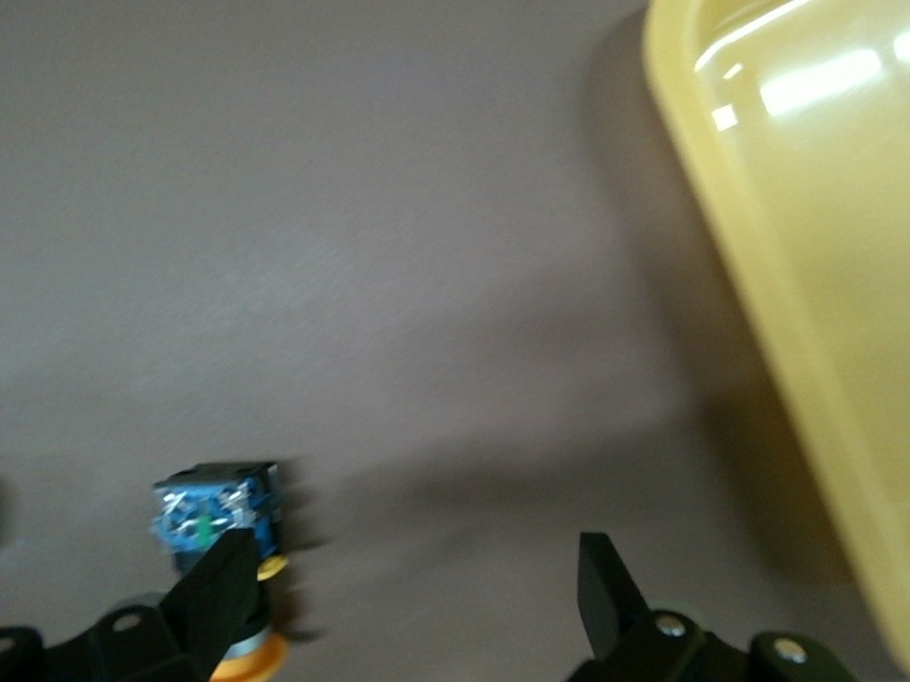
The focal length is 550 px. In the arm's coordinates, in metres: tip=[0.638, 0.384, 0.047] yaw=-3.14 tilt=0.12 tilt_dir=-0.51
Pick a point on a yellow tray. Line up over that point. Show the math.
Yellow tray: at (782, 95)
Going straight down, the gripper lands at: (442, 490)
Gap right in the picture: about 0.122 m
Gap up in the picture: about 0.142 m
Picture right, in the arm's axes = (cos(yaw), sin(yaw)) = (cos(-3.14), sin(-3.14)) = (-1.000, -0.002)
Picture up, in the arm's axes = (-sin(yaw), cos(yaw)) = (0.002, -1.000)
Move = gap right * picture right + gap up * picture up = 0.122 * (-1.000, -0.002) + 0.142 * (0.002, -1.000) = (-0.122, -0.142) m
New position = tip + move = (0.638, 0.384) + (-0.122, -0.142) = (0.516, 0.242) m
Distance to move = sqrt((-0.122)^2 + (-0.142)^2) = 0.187 m
Lined up before the move (within 0.02 m)? 0.187 >= 0.02, so no
